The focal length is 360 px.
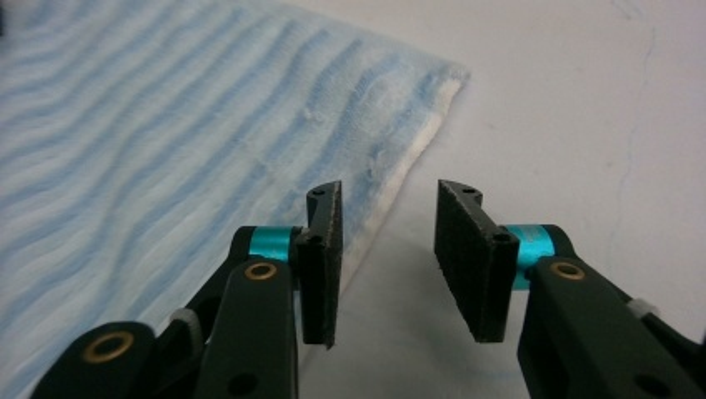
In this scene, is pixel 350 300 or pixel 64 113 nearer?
pixel 350 300

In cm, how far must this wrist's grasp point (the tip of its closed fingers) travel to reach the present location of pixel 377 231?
0.5

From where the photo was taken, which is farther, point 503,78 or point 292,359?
point 503,78

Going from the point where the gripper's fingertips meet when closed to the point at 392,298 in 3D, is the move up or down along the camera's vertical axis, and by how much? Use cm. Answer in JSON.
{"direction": "down", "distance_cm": 2.2}

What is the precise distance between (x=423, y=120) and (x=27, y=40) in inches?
8.70

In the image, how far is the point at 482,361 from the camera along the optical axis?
9.4cm

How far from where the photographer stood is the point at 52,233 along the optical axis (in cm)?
13.0

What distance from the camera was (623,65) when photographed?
0.138 m

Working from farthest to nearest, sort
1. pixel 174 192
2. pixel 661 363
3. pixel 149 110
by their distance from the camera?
pixel 149 110 > pixel 174 192 > pixel 661 363

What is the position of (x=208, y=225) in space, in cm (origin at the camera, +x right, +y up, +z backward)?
(-4.9, -0.9, -12.4)

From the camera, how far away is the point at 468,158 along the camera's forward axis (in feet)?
0.410

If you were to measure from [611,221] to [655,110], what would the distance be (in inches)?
1.99

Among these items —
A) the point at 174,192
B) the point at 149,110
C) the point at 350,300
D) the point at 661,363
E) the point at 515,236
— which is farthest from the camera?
the point at 149,110

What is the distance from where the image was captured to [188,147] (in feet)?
0.470

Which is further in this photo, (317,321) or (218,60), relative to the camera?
(218,60)

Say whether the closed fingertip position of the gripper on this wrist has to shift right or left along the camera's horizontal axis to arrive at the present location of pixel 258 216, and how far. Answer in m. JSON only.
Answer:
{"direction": "left", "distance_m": 0.041}

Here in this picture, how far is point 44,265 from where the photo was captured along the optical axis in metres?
0.124

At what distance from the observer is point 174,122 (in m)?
0.152

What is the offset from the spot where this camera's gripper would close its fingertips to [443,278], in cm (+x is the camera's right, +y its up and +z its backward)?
(1.8, -1.7, 0.7)

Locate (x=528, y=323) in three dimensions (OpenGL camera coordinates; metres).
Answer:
(0.034, -0.024, -0.069)

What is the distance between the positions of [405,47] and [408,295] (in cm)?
10.8

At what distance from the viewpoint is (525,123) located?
12.9cm

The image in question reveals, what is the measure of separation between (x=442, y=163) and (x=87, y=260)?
0.414 ft

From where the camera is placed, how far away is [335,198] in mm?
90

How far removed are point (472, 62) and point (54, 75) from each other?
0.200 metres

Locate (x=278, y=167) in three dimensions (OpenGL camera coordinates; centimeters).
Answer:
(-2.7, 1.2, -13.3)
